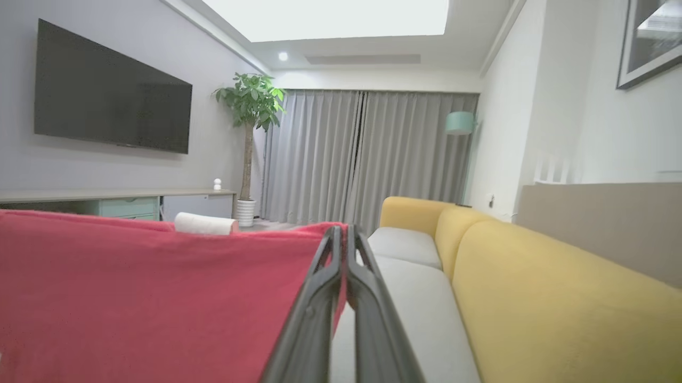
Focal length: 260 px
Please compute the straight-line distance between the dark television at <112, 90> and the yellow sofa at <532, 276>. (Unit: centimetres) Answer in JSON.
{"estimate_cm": 285.5}
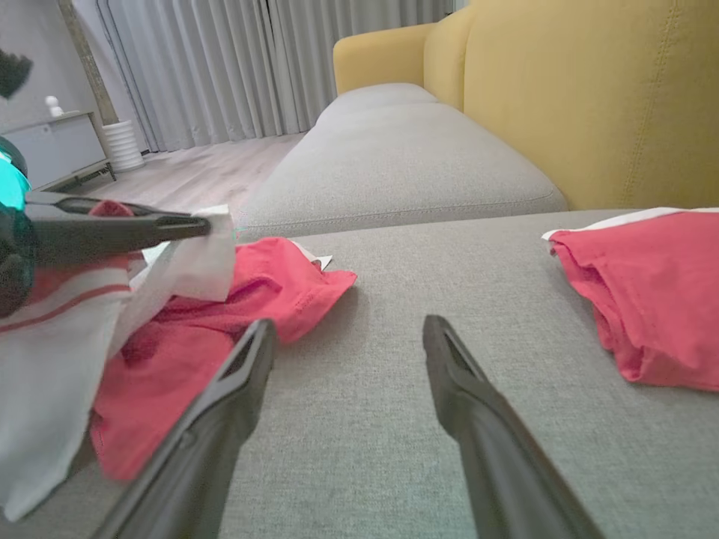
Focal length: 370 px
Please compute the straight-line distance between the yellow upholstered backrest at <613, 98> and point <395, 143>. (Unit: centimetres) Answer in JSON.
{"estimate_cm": 40.3}
